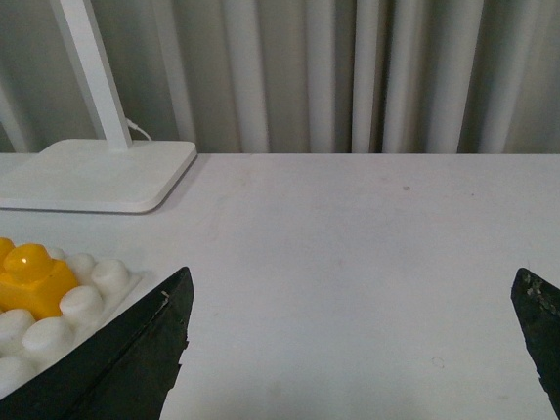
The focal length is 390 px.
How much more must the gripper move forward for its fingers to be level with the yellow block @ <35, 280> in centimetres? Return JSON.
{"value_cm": 13.3}
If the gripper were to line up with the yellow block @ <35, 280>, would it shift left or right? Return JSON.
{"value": "left"}
